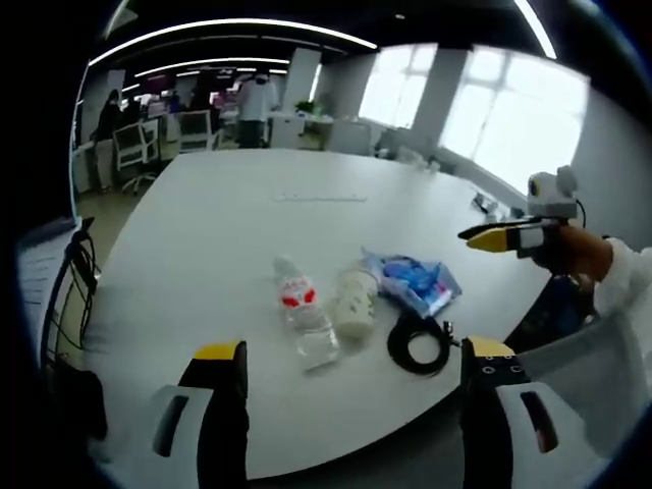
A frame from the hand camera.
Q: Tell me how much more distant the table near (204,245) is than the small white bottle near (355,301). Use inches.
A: 3.4 inches.
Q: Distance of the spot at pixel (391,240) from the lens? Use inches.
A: 21.1 inches.
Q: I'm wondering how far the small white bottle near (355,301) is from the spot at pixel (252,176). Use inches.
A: 23.7 inches.
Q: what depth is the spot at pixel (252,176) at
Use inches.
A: 26.1 inches.
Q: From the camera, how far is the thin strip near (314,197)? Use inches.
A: 24.8 inches.
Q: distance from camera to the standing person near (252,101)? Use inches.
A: 79.1 inches.
